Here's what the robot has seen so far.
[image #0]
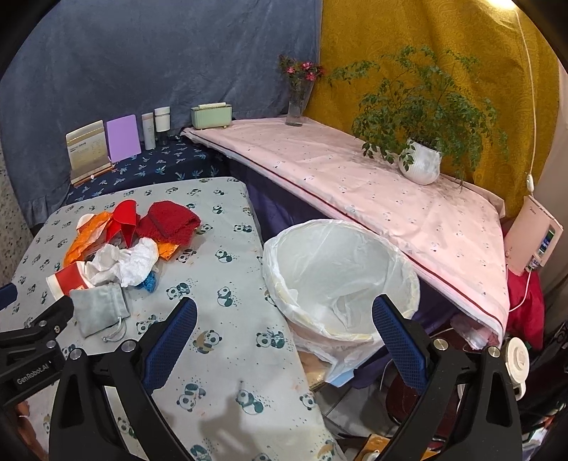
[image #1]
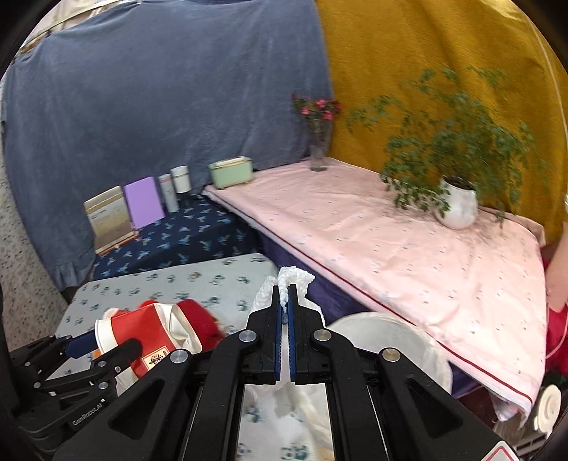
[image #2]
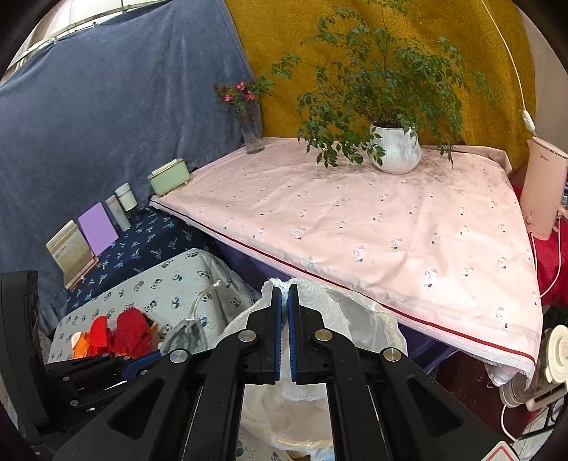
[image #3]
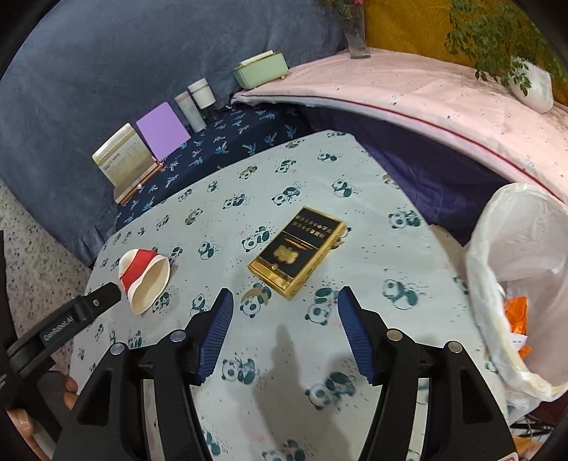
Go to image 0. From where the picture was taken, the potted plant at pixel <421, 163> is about 59.5 centimetres away.
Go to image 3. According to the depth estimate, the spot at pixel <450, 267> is 15.7 centimetres from the camera.
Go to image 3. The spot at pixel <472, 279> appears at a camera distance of 13.0 centimetres.
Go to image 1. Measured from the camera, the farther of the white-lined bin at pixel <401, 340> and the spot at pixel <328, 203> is the spot at pixel <328, 203>.
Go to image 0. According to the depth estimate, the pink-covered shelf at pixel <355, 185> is 55.8 centimetres from the camera.
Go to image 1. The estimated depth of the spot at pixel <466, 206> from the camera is 47.6 centimetres.
